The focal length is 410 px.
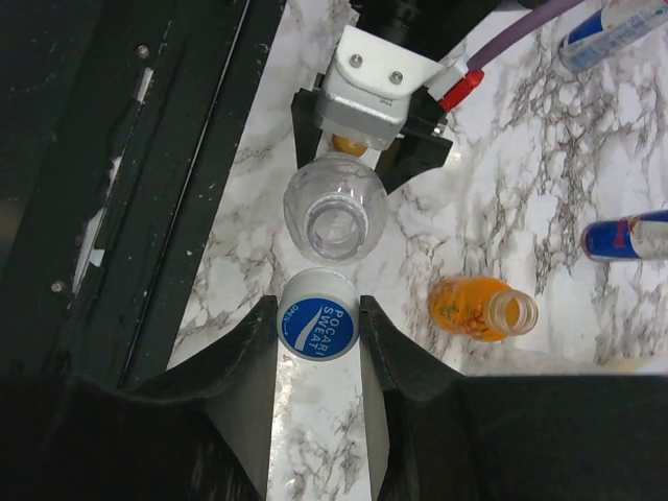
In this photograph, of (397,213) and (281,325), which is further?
(397,213)

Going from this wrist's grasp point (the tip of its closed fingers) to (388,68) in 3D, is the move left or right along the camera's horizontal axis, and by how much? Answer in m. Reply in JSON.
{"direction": "right", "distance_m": 0.030}

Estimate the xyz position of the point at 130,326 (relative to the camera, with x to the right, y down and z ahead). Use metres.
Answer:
(-0.195, 0.070, 0.386)

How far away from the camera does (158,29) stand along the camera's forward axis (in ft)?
1.330

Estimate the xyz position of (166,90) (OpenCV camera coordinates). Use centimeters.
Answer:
(-17.0, -16.2, 40.6)

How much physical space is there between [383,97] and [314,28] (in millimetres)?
316

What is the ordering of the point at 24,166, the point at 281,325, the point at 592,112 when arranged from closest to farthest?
the point at 281,325 < the point at 24,166 < the point at 592,112

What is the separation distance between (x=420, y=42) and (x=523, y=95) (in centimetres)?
31.4

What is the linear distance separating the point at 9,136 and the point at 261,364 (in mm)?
411

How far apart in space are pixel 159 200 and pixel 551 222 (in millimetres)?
447

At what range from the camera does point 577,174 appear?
51.0 cm

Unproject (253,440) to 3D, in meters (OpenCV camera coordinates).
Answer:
(-0.018, 0.042, 0.090)

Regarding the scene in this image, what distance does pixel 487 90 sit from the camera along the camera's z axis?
489mm

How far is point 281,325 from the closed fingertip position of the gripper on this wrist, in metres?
0.020

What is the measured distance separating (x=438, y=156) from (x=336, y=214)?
0.258 ft

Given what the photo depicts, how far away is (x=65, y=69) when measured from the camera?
1.262 feet

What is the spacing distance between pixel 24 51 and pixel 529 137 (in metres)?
0.542

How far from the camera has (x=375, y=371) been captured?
0.274 ft

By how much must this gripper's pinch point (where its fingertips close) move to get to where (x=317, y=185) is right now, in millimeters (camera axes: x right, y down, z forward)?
(-5, -58, 87)

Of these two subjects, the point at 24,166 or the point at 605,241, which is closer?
the point at 24,166

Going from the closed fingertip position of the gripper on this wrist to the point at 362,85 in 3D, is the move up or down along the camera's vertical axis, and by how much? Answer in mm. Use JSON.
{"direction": "up", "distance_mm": 95}

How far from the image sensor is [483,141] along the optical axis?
0.483 m

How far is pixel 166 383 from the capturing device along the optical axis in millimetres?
75

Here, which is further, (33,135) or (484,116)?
(484,116)

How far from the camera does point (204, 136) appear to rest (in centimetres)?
41.8

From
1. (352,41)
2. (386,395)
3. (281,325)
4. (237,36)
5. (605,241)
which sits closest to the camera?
(386,395)

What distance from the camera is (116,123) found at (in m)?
0.391
